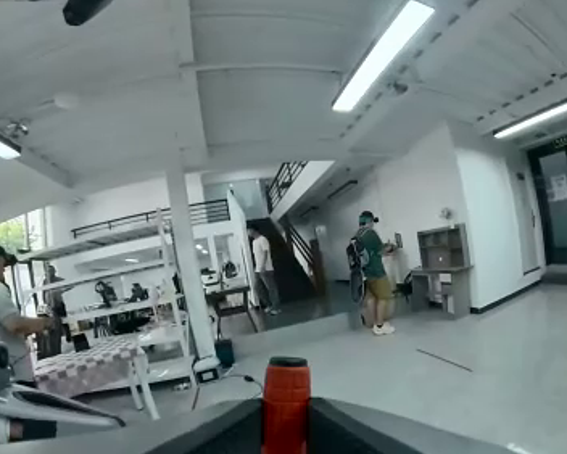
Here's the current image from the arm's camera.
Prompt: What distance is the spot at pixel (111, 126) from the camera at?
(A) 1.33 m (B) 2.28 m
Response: B

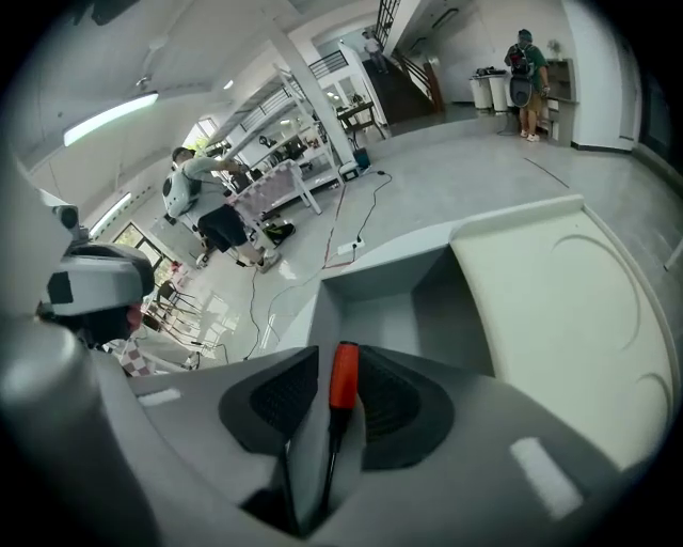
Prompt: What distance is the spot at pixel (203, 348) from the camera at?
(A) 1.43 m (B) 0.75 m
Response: A

